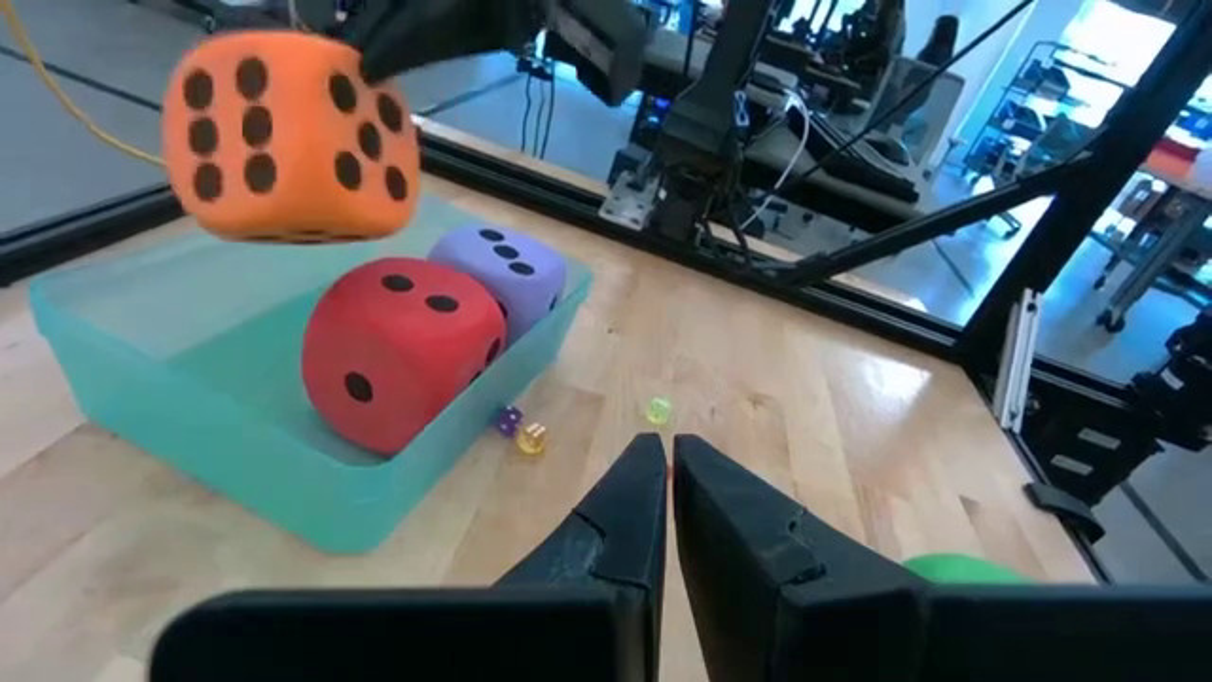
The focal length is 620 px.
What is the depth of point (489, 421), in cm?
36.8
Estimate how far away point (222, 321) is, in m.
0.374
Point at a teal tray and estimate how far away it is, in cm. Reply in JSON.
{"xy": [171, 321], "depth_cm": 35.1}
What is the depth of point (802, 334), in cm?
62.2
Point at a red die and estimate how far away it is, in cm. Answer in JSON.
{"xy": [406, 328], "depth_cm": 29.3}
